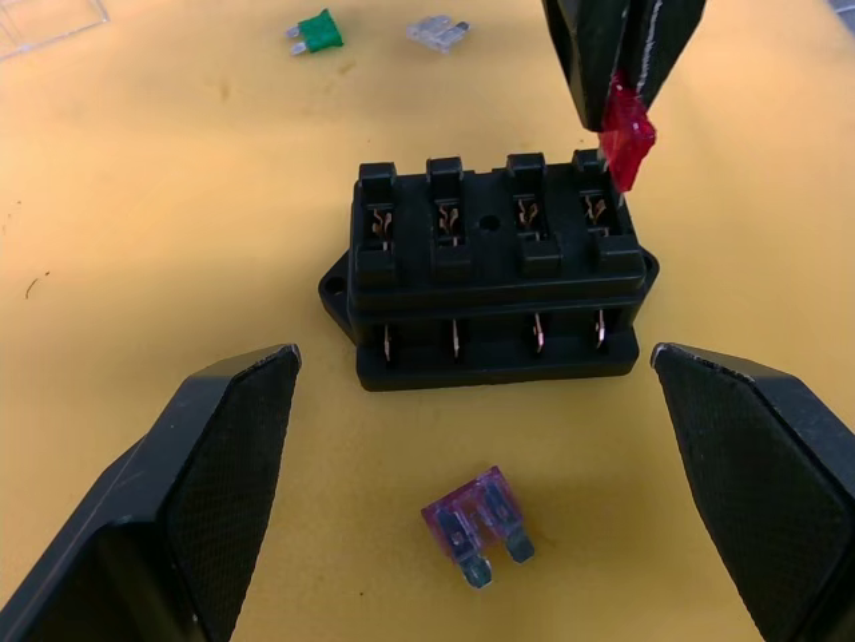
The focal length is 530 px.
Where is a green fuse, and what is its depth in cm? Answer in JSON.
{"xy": [317, 32], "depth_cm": 19.6}
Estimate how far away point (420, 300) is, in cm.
11.3
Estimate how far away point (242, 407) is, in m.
0.08
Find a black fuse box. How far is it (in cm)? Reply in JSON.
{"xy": [492, 273], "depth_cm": 11.3}
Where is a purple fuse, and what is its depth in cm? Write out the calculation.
Position in the image: (478, 523)
Opposite edges: (445, 552), (518, 508)
Size in the image = sqrt((518 - 445)^2 + (552 - 508)^2) = 85 px
Real size: about 1.8 cm
Depth = focal length * real size / size in the image = 530 * 1.8 / 85 = 11.2 cm
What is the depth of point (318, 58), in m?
0.20
